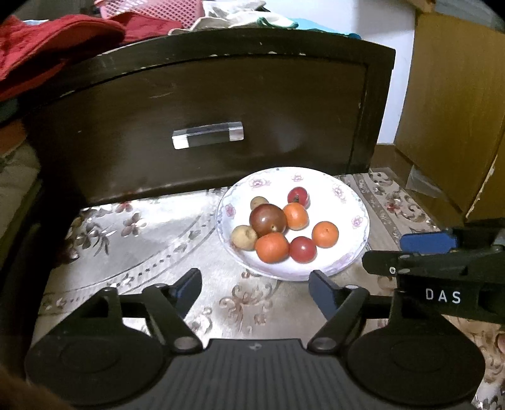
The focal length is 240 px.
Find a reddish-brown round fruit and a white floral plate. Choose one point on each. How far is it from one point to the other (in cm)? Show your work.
Reddish-brown round fruit: pixel (272, 247), depth ~ 23.0 cm
White floral plate: pixel (334, 202), depth ~ 29.9 cm
Gap across the image ~ 10.0 cm
Depth gap = 29.9 - 23.0 = 6.9 cm
Total distance = sqrt(gap across the image**2 + depth gap**2) = sqrt(10.0**2 + 6.9**2) = 12.1 cm
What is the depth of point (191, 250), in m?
0.271
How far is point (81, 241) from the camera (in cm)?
27.5
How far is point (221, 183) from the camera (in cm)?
35.0
